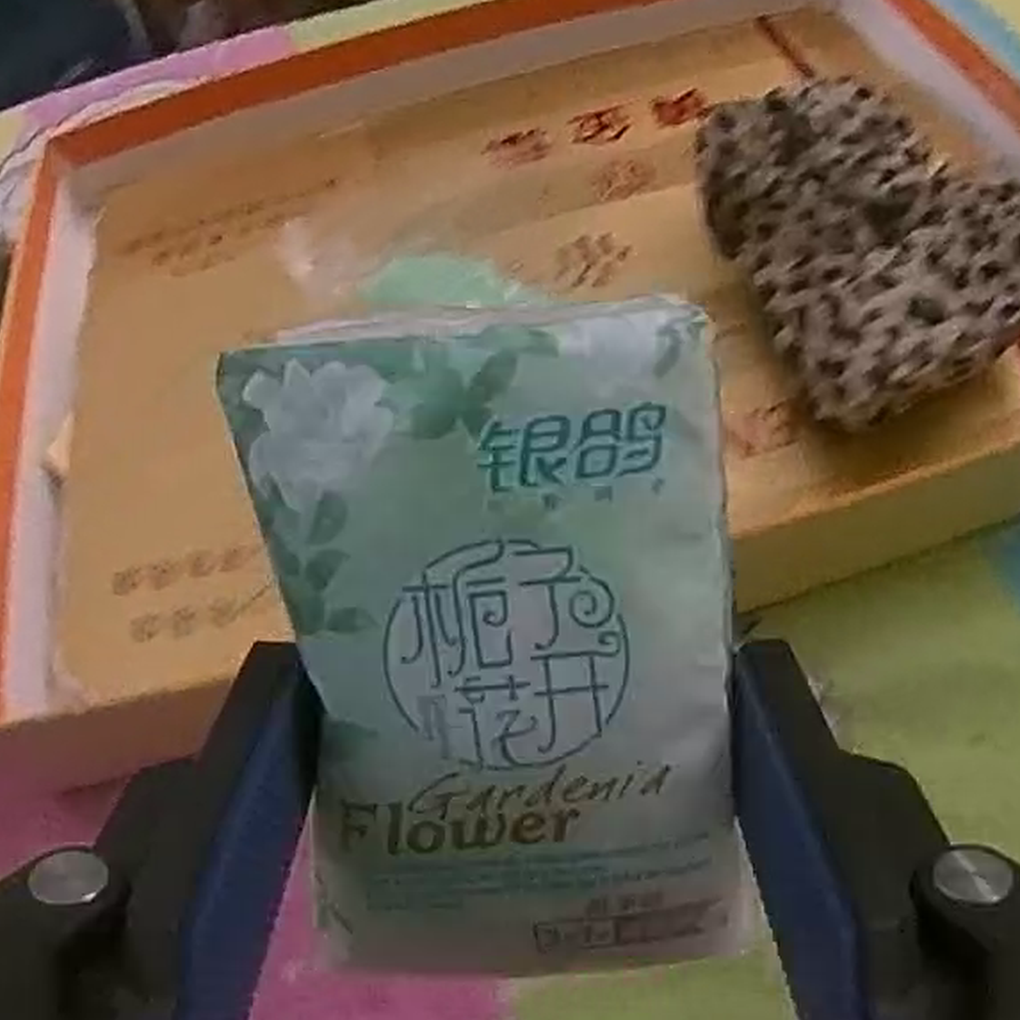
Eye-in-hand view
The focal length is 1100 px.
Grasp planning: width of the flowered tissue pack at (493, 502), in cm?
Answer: 4.3 centimeters.
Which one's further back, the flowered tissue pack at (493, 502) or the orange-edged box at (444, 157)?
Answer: The orange-edged box.
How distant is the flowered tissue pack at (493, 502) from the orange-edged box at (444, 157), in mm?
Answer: 261 millimeters.
